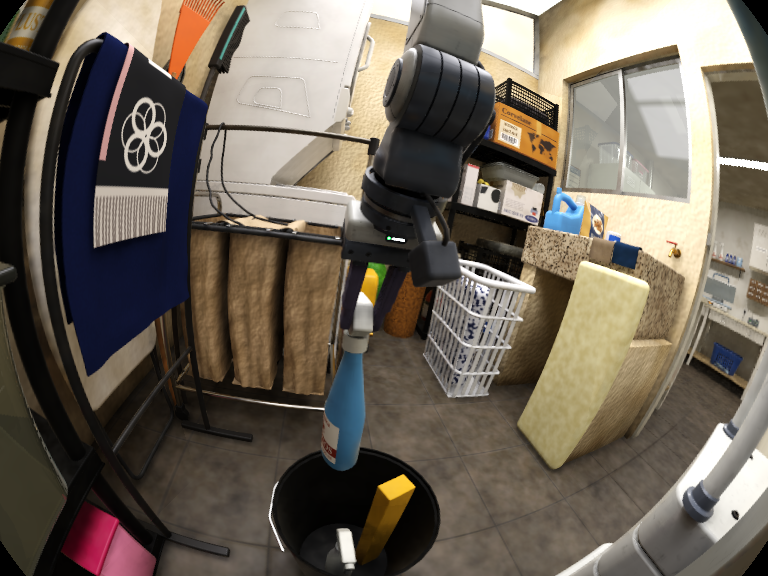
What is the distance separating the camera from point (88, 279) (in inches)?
9.07

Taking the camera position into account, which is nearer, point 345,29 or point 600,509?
point 600,509

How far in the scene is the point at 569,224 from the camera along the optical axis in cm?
113.0

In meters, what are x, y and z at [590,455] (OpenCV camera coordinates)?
(0.954, 0.774, 0.861)

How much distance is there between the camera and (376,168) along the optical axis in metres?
0.188

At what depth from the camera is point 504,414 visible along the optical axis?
1173mm

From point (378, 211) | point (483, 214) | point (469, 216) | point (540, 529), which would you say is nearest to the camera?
point (378, 211)

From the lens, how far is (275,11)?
2.575ft

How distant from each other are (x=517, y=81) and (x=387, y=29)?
1.224 meters

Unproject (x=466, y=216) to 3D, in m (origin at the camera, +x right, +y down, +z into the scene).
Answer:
(0.661, -0.573, 2.105)

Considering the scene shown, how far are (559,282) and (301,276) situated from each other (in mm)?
1306

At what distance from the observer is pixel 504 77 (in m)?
1.781

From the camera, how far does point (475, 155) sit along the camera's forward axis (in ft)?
6.119

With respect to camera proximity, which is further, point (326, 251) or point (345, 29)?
point (345, 29)

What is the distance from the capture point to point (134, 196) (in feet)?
1.025

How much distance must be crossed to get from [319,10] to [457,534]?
2.138 meters

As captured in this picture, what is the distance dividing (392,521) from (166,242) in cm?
72.8

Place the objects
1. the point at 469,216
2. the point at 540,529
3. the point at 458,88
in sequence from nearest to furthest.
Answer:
the point at 458,88 → the point at 540,529 → the point at 469,216

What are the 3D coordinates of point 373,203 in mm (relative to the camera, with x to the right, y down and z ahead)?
(-8, -63, 200)

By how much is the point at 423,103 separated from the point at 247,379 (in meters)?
0.908

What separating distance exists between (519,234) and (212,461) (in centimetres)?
256.1

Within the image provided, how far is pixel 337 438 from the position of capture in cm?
33.7

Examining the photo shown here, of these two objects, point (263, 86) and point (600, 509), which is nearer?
point (600, 509)
